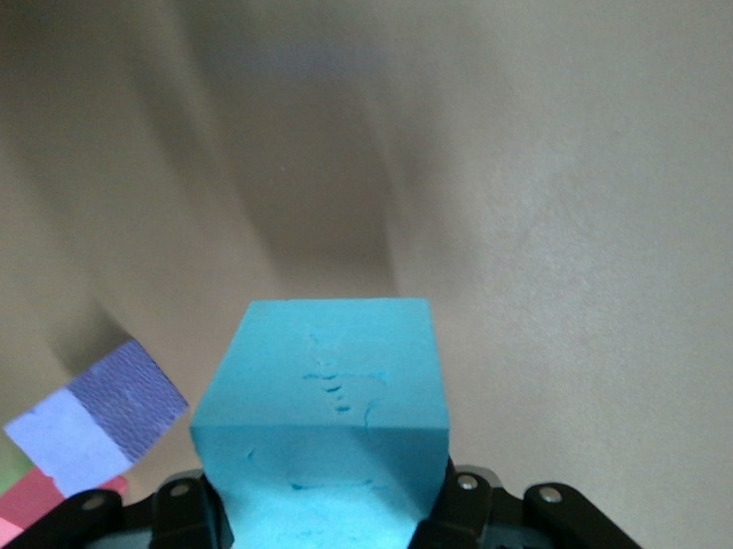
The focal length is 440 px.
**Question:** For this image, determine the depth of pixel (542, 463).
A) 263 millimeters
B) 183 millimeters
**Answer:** A)

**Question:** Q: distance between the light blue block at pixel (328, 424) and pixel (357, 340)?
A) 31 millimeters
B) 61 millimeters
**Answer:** A)

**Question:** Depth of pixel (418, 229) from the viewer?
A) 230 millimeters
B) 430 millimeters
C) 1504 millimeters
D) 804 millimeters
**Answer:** A)

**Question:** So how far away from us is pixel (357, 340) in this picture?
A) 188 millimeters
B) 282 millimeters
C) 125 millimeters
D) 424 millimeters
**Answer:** C)

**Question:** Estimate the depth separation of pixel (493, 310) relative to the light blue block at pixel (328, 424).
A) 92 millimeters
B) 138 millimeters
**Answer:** B)

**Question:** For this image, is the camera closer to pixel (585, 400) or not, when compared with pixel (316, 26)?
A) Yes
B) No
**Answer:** B)

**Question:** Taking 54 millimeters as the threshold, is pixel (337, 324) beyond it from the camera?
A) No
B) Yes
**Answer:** B)

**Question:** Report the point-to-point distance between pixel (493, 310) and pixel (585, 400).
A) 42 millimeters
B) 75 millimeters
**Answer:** B)

